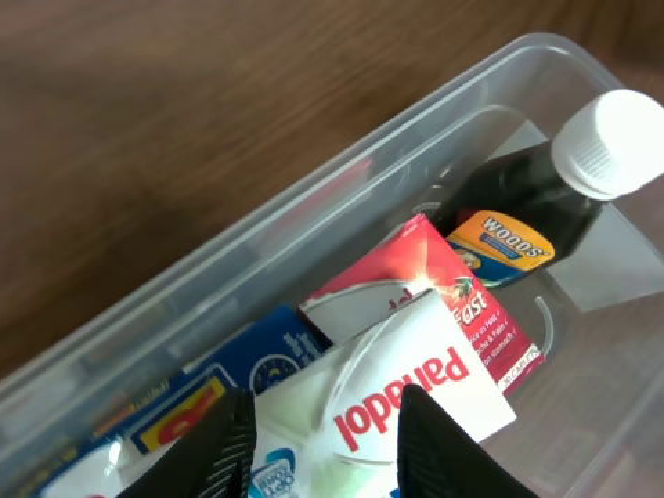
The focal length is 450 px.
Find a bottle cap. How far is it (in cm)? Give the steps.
Pixel: (617, 144)
Endpoints: (587, 104), (642, 185)
Apparent size = sqrt((642 - 587)^2 + (185 - 104)^2) = 98 px
Actual size ≈ 3.0 cm
Distance from the camera = focal length * actual size / apparent size = 450 * 3.0 / 98 = 13.8 cm
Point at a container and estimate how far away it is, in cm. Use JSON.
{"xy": [635, 403], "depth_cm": 22.7}
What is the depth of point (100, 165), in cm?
22.6
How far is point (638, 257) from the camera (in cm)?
18.6
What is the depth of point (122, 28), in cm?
25.5
